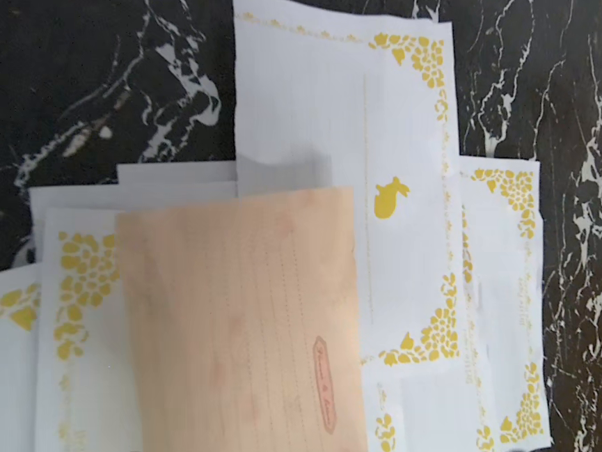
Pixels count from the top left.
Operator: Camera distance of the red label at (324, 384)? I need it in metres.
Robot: Approx. 0.180 metres
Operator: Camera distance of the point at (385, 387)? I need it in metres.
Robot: Approx. 0.194 metres
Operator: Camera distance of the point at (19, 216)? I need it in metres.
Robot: Approx. 0.147 metres
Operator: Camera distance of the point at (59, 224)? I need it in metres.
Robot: Approx. 0.143 metres
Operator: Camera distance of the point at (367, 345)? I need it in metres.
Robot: Approx. 0.190 metres
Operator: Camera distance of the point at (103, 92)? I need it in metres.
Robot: Approx. 0.159 metres
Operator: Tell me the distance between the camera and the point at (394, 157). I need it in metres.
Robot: Approx. 0.196 metres
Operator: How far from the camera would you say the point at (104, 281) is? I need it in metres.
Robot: Approx. 0.147 metres
